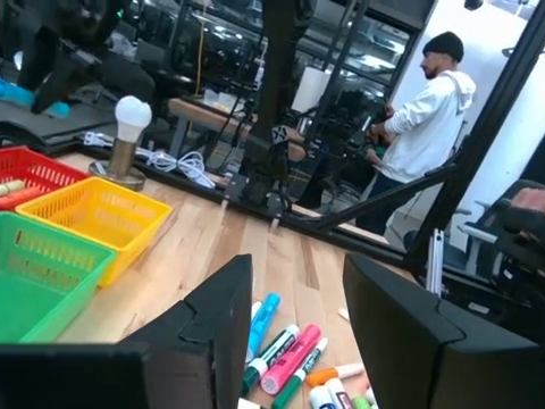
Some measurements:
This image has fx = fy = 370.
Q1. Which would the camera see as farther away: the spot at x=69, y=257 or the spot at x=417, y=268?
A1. The spot at x=417, y=268 is more distant.

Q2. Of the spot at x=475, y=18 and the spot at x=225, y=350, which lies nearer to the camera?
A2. The spot at x=225, y=350 is nearer the lens.

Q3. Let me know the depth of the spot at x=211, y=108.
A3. Its depth is about 214.0 cm.

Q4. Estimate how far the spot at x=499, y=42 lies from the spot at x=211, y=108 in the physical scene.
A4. It comes to 308.0 cm.

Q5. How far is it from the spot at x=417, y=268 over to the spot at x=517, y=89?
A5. About 38.0 cm.

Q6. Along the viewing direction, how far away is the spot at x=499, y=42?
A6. 355.5 cm.

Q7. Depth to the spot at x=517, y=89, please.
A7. 65.5 cm.

